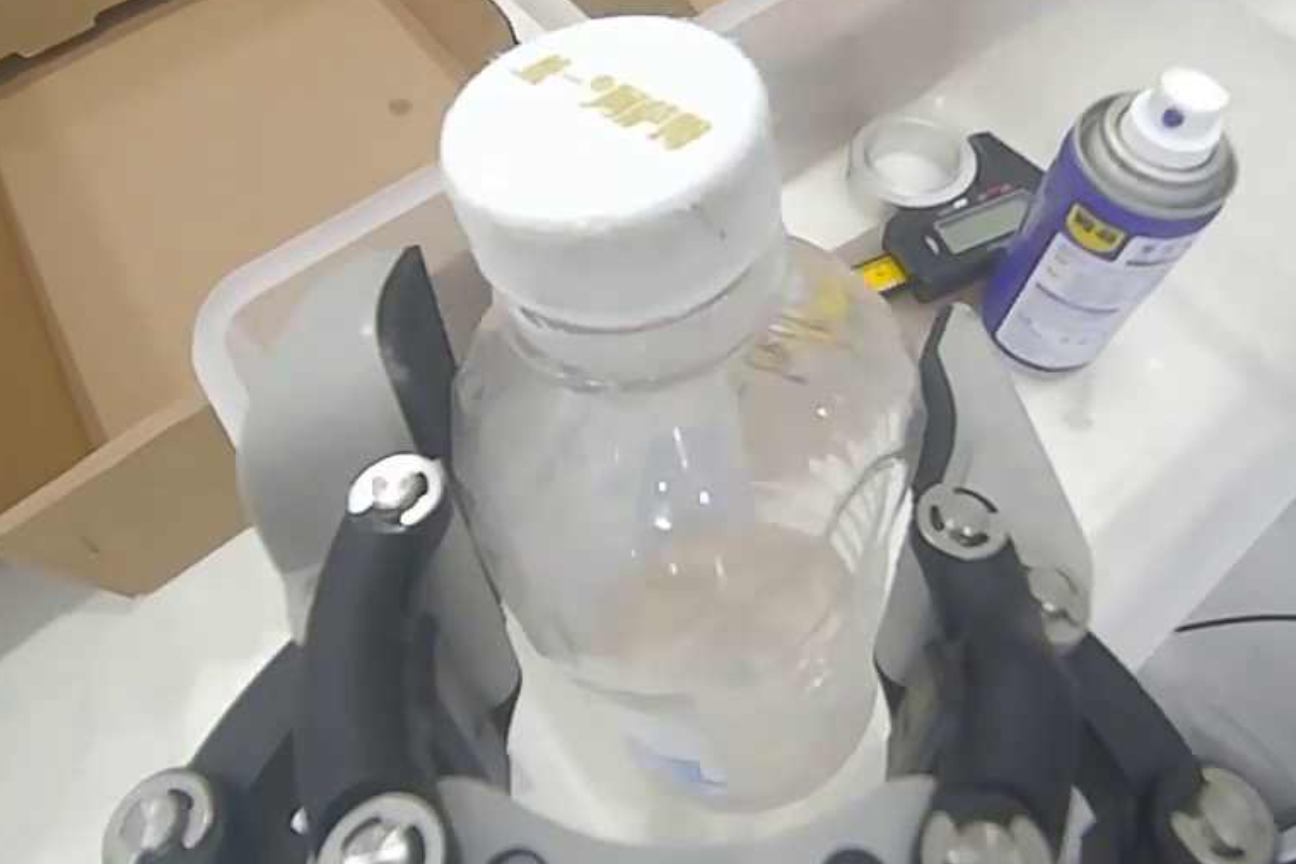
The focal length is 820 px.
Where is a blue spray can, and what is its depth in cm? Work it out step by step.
Location: (1110, 231)
Opposite edges: (1048, 166), (1171, 270)
Span in pixels = √((1171 - 1048)² + (270 - 166)²) = 161 px
Real span ≈ 4.3 cm
Depth = focal length · real span / span in pixels = 820 · 4.3 / 161 = 21.9 cm
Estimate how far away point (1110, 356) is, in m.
0.290
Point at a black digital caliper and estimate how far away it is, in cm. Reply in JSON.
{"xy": [975, 224], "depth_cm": 29.9}
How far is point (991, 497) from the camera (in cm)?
9.8
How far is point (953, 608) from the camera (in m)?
0.084
